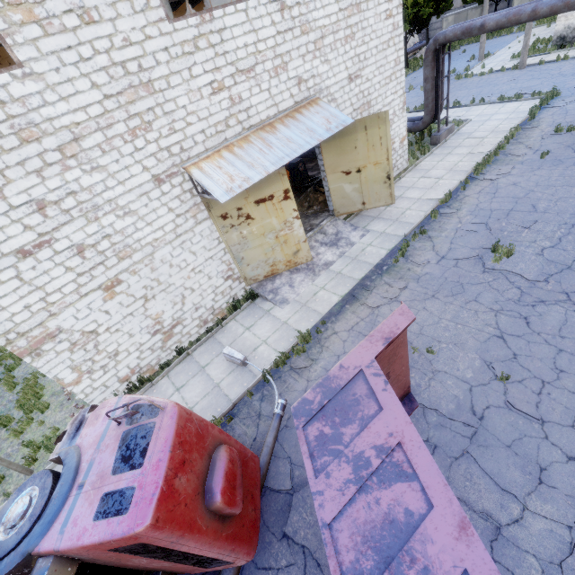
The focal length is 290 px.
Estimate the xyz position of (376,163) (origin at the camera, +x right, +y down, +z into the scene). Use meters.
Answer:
(3.73, -5.16, 12.00)

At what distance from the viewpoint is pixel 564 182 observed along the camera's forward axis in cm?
1121

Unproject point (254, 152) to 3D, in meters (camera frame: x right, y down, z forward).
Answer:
(-1.05, -4.31, 9.16)

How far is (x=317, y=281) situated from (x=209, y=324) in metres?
4.51

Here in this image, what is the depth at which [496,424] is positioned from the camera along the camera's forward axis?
6023mm

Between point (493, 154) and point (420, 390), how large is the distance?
43.7 feet

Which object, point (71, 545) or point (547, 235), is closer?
point (71, 545)

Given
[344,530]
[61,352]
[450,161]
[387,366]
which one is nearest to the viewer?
[344,530]

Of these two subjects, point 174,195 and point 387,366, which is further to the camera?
point 174,195

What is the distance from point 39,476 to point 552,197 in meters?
16.9

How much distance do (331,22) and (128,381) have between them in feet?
47.6

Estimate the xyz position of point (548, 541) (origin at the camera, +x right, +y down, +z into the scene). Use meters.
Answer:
(4.21, 4.10, 4.64)

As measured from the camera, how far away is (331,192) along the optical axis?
13055mm

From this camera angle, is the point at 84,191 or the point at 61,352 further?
the point at 61,352

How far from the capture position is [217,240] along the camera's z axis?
33.4 ft

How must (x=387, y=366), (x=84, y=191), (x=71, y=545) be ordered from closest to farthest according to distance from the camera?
1. (x=71, y=545)
2. (x=387, y=366)
3. (x=84, y=191)

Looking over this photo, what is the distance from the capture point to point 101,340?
28.6 ft

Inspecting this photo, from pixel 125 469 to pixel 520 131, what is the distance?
2194 centimetres

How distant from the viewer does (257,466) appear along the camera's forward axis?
20.1 feet

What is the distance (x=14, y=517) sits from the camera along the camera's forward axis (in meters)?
4.71

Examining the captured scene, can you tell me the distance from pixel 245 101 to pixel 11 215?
7.13 metres

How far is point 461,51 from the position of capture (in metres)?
36.8

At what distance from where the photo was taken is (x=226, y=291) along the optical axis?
1114 cm
